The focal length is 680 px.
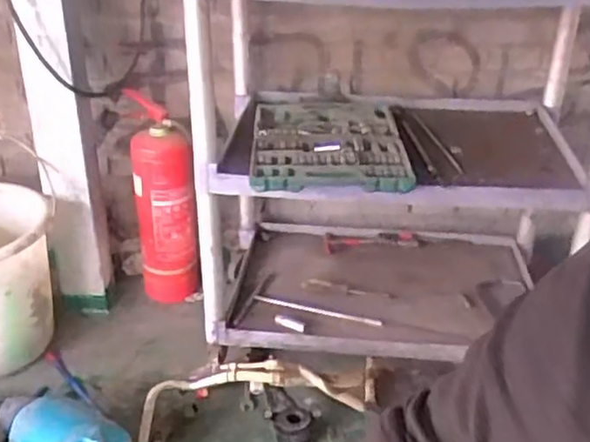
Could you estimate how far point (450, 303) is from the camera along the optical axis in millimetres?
1375

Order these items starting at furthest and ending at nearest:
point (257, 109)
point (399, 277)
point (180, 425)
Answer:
point (399, 277) > point (257, 109) > point (180, 425)

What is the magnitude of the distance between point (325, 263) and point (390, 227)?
7.24 inches

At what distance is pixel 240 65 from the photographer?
1.530 m

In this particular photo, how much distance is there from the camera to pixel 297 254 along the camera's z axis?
1.549 m

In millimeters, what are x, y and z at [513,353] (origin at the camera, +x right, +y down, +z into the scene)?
(71, 43, 221)

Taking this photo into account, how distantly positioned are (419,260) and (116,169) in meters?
0.703

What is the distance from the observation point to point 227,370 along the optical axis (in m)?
1.224

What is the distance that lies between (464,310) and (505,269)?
184 millimetres

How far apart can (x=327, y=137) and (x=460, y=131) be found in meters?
0.288

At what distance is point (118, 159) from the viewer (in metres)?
1.484

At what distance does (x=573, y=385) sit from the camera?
203mm

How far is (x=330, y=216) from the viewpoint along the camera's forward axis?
65.17 inches

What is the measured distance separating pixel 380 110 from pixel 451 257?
0.385 meters

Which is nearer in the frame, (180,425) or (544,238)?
(180,425)

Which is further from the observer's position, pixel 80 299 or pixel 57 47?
pixel 80 299

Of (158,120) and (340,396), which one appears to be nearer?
(340,396)

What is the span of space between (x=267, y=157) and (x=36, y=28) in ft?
1.489

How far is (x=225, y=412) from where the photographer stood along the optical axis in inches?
49.97

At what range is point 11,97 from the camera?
143.7 cm

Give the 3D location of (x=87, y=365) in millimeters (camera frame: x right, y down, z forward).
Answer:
(-411, 288, 1347)

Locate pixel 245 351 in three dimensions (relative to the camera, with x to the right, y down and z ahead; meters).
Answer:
(-0.098, 0.257, 1.340)

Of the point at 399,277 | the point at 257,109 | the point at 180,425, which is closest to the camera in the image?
the point at 180,425
